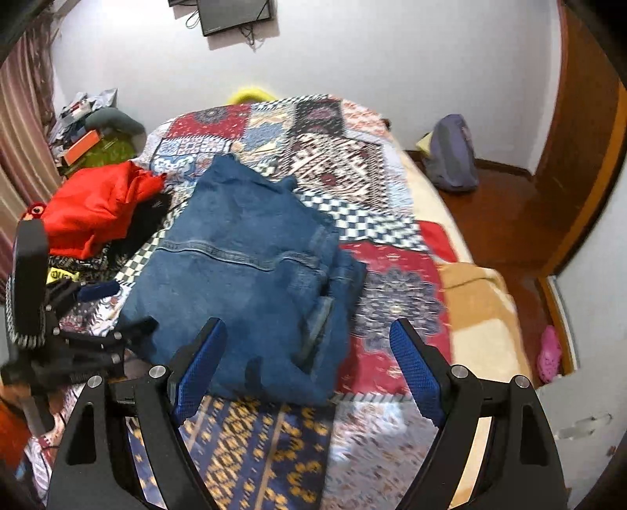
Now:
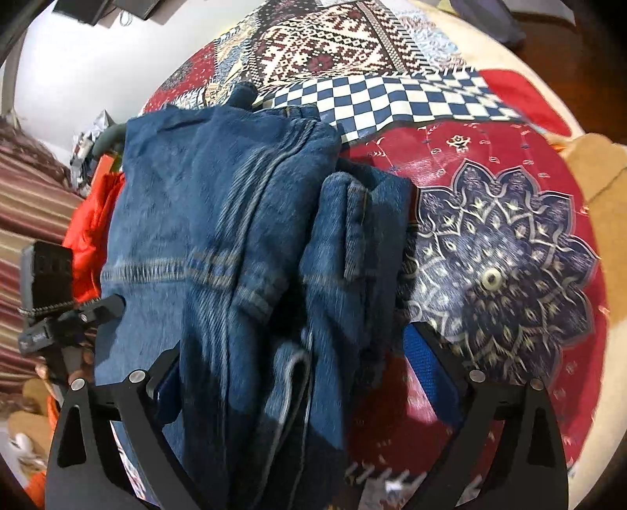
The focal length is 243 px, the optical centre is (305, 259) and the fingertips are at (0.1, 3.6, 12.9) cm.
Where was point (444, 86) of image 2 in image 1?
[395, 225]
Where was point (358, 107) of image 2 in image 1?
[350, 224]
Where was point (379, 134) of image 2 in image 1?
[357, 242]
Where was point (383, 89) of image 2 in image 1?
[365, 219]
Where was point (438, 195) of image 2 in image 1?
[377, 275]
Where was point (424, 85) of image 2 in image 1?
[385, 223]
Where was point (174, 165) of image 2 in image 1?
[256, 206]
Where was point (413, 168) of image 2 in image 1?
[368, 262]
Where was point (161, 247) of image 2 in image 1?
[237, 246]
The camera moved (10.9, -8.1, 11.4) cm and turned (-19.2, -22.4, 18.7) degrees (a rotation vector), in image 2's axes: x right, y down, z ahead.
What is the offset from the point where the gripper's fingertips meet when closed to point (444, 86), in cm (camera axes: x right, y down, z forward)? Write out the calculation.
Match in image 1: (395, 225)
Lens distortion: too large to triangulate
Depth by eye: about 13.5 cm
Right of the camera: about 11.4 cm
Down from the camera: about -14.2 cm
Offset = (right, down, depth) - fingertips = (11.4, -14.2, 13.5) - (0.1, 3.6, 12.9) = (11.3, -17.8, 0.6) cm
Between the fingers? no
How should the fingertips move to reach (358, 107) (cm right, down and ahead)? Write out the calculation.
Match in image 1: (350, 224)
Lens distortion: too large to triangulate
Depth by eye: about 15.5 cm
Right of the camera: about 4.0 cm
Down from the camera: about -11.5 cm
Offset = (right, down, depth) - fingertips = (4.0, -11.5, 15.5) - (0.1, 3.6, 12.9) = (3.9, -15.1, 2.6) cm
Between the fingers? no
